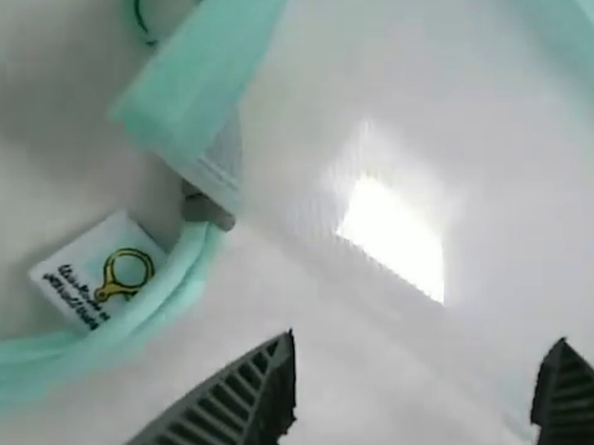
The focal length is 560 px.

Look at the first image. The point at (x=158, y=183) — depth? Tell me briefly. Approximately 6.0 in.
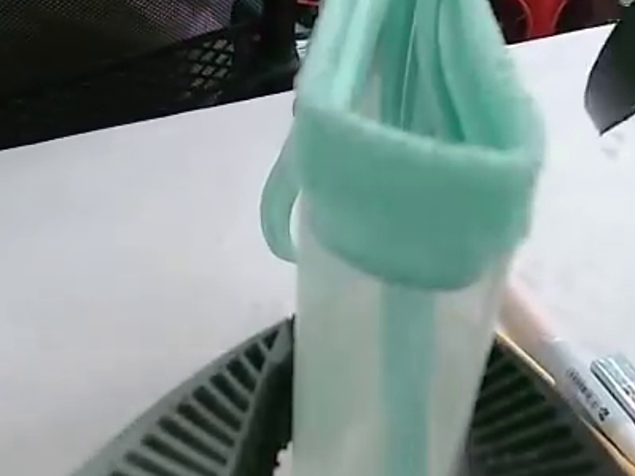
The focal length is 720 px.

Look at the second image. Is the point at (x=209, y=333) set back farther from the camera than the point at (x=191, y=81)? no
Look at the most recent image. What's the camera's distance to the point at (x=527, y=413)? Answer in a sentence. That's 4.0 in.
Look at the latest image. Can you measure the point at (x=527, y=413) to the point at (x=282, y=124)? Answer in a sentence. They're about 15.5 in apart.
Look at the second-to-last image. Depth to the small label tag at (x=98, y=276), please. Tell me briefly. Looks like 5.8 in.
